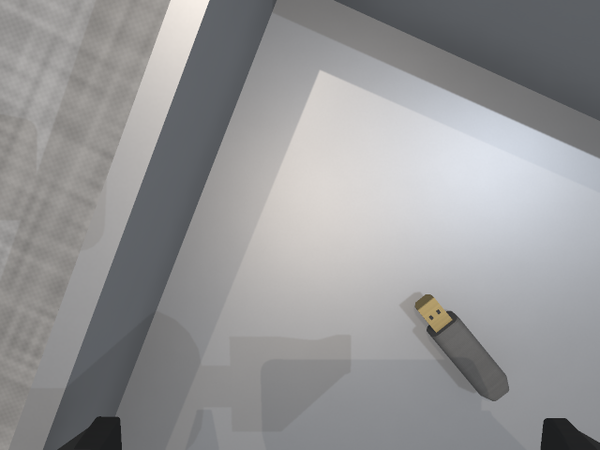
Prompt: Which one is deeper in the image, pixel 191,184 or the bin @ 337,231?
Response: the bin @ 337,231

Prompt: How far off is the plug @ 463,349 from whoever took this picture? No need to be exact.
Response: 173mm

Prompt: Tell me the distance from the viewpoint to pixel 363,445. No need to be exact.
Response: 191mm

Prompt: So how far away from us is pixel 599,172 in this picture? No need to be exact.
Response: 178mm

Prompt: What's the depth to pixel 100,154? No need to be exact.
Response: 175mm

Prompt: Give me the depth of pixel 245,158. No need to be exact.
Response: 174mm

